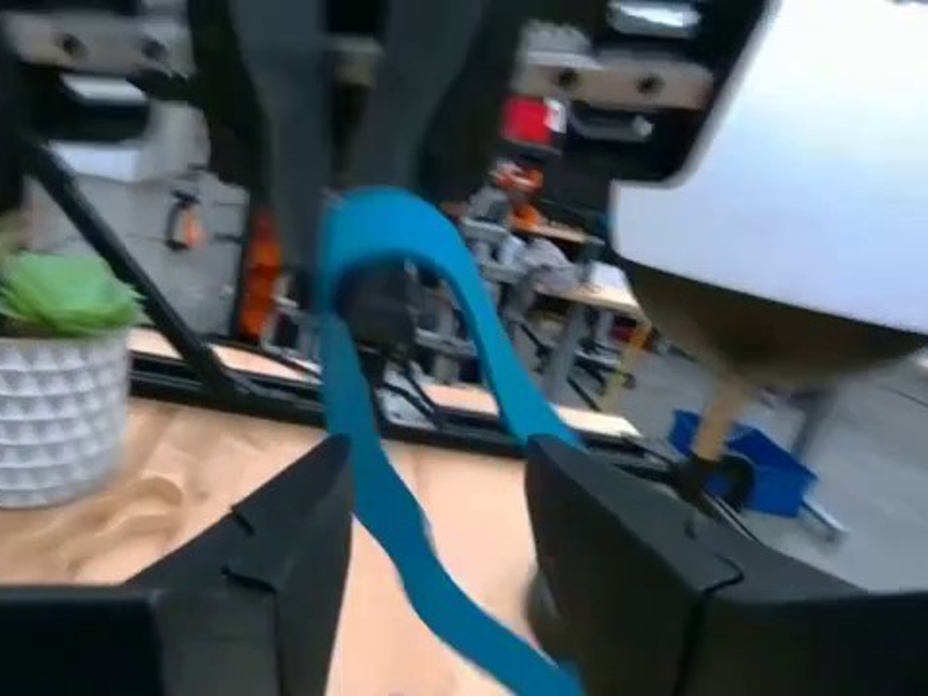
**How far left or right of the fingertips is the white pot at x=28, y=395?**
left: 23.7 cm

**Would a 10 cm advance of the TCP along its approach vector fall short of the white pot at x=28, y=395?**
yes

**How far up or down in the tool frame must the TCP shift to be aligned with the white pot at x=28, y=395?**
down: 11.2 cm

